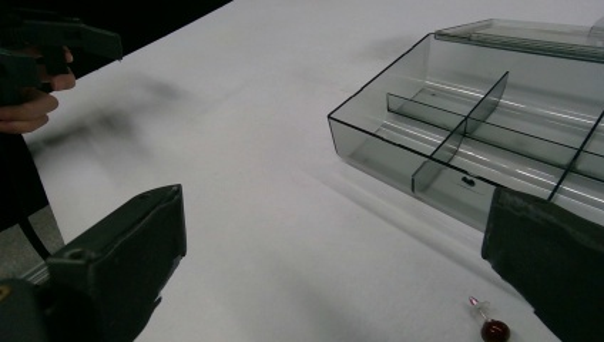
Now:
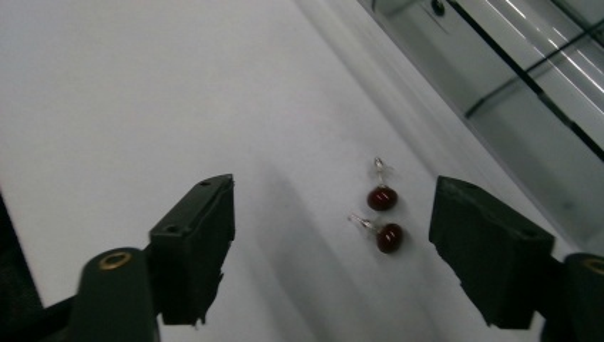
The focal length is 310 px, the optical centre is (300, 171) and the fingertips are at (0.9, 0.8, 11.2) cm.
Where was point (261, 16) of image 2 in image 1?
[329, 214]
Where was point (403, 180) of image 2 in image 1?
[501, 310]
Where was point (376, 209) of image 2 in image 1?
out of view
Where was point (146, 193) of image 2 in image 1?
out of view
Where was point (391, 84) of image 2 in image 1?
[449, 237]
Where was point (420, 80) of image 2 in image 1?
[470, 229]
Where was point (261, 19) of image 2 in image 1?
[330, 216]
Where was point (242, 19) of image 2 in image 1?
[316, 219]
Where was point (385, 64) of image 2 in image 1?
[437, 224]
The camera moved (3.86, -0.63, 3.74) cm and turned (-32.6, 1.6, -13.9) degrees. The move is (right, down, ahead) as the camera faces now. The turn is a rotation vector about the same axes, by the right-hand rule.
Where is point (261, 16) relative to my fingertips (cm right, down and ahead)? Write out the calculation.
Same point in image 1: (329, 214)
Lens distortion: small
Without the rotation = (329, 214) rotated by (32.6, -1.6, 13.9) degrees = (333, 36)
Parallax in x = 333 − 261 = 72 px
Pixels from centre = 333 − 300 = 33 px
Depth = (focal length × move right − pixels from centre × move ahead) ÷ parallax = (310 × 3.86 − 33 × 3.74) ÷ 72 = (1196.6 − 123.42) ÷ 72 = 1073.18 ÷ 72 = 14.9 cm
Right of the camera = (x − centre x) × depth ÷ focal length = (261 − 300) × 14.9 ÷ 310 = -1.9 cm
Down from the camera = (y − centre y) × depth ÷ focal length = (16 − 171) × 14.9 ÷ 310 = -7.5 cm
Offset = (right, down, depth) − fingertips = (-1.9, -7.5, 14.9) − (0.9, 0.8, 11.2) = (-2.8, -8.3, 3.7) cm
If I closed now, would that point be between the fingertips? no
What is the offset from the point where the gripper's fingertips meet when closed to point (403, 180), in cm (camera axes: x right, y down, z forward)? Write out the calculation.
Same point in image 1: (501, 310)
Lens distortion: small
Without the rotation = (501, 310) rotated by (32.6, -1.6, 13.9) degrees = (454, 163)
Parallax in x = 454 − 403 = 51 px
Pixels from centre = 454 − 300 = 154 px
Depth = (focal length × move right − pixels from centre × move ahead) ÷ parallax = (310 × 3.86 − 154 × 3.74) ÷ 51 = (1196.6 − 575.96) ÷ 51 = 620.64 ÷ 51 = 12.2 cm
Right of the camera = (x − centre x) × depth ÷ focal length = (403 − 300) × 12.2 ÷ 310 = 4.1 cm
Down from the camera = (y − centre y) × depth ÷ focal length = (180 − 171) × 12.2 ÷ 310 = 0.4 cm
Offset = (right, down, depth) − fingertips = (4.1, 0.4, 12.2) − (0.9, 0.8, 11.2) = (3.2, -0.4, 1.0) cm
If I closed now, would that point be between the fingertips? maybe
